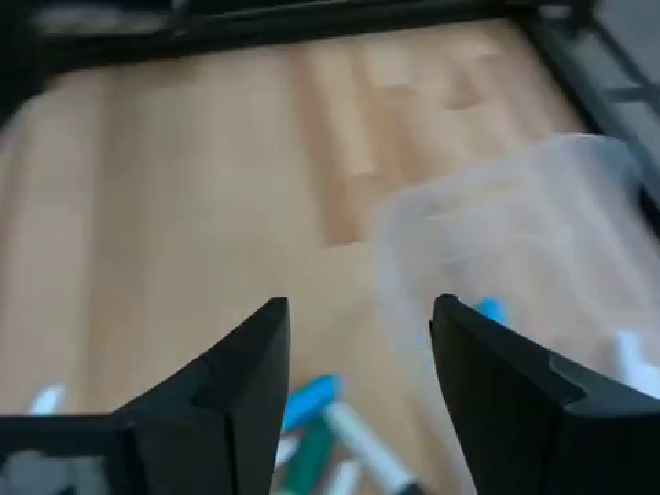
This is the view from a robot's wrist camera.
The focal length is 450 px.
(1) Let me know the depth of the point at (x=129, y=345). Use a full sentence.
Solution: Along the camera's viewing axis, the point at (x=129, y=345) is 24.9 centimeters out.
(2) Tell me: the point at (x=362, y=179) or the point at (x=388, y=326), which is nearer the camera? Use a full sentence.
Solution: For the point at (x=362, y=179) versus the point at (x=388, y=326), closer to the camera is the point at (x=388, y=326).
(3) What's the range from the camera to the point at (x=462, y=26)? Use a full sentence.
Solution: In this image, the depth of the point at (x=462, y=26) is roughly 39.3 centimeters.
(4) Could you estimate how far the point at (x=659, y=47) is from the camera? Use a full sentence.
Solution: Along the camera's viewing axis, the point at (x=659, y=47) is 168.1 centimeters out.
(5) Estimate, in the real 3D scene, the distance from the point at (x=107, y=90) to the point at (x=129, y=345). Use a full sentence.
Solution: From the point at (x=107, y=90) to the point at (x=129, y=345) it is 21.7 centimeters.
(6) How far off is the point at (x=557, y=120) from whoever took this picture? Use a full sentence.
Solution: Looking through the camera, the point at (x=557, y=120) is about 33.9 centimeters away.
